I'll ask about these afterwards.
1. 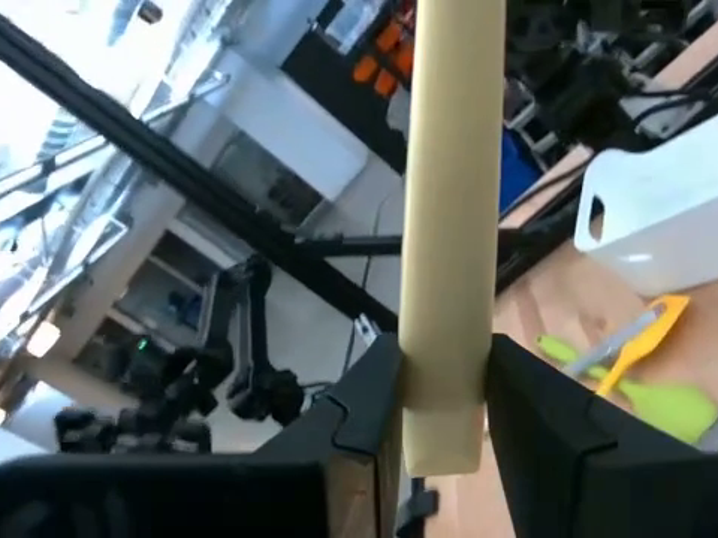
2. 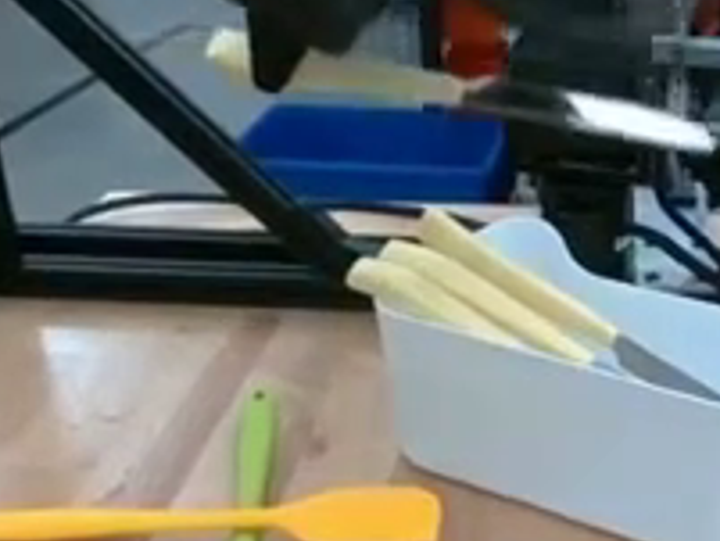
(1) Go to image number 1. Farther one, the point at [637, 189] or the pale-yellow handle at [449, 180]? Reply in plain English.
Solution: the point at [637, 189]
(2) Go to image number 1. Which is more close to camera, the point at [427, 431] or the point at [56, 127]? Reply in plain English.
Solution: The point at [427, 431].
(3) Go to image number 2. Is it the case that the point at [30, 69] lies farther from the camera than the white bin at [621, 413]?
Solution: yes
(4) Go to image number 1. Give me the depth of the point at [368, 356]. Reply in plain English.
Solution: The point at [368, 356] sits about 0.09 m away.
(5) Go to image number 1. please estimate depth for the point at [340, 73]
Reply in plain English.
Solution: About 3.84 m.
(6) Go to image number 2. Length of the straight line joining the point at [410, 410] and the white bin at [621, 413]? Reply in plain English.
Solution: About 0.11 m, straight-line.
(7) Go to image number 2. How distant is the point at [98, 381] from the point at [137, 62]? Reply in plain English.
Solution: Close to 0.18 m.
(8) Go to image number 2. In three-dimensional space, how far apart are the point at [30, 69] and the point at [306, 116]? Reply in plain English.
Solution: About 1.84 m, straight-line.
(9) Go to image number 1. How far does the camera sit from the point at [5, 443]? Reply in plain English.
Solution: It's roughly 4.33 m from the lens.
